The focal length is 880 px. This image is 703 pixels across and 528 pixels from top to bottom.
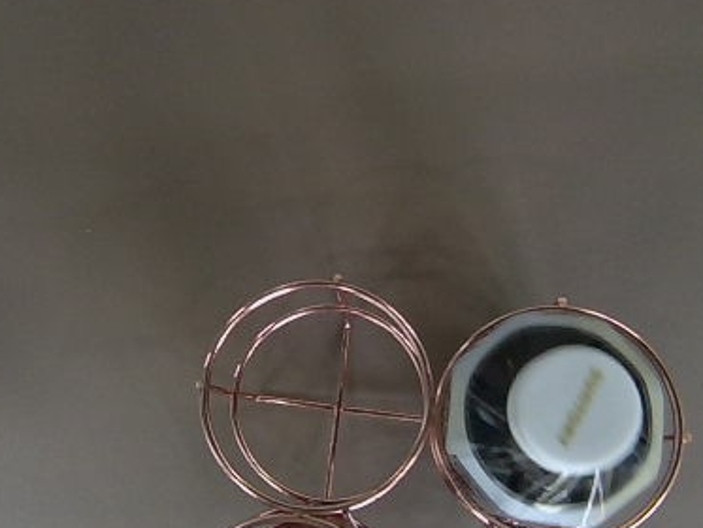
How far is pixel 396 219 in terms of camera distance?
0.436m

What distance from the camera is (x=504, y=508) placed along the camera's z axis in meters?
0.250

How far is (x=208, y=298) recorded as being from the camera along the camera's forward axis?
438 millimetres

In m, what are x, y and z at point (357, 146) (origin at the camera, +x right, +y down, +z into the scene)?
(0.003, -0.058, 0.436)

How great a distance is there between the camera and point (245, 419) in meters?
0.439

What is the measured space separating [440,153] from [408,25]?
64 millimetres

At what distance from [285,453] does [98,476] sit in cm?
9.8

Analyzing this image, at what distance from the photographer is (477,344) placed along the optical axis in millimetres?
264

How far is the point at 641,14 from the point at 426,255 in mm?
152

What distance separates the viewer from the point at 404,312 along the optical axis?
43.6cm

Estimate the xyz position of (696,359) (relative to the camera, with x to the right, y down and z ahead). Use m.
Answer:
(0.167, 0.046, 0.432)

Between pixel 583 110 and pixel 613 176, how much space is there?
3.5cm

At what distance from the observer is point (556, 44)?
1.420 feet

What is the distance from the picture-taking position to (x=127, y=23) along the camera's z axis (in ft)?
1.437

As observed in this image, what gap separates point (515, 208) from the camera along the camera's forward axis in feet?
1.424

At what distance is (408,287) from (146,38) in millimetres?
179

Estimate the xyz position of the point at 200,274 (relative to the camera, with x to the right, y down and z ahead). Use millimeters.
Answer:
(-76, 5, 438)

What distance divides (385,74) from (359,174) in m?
0.050
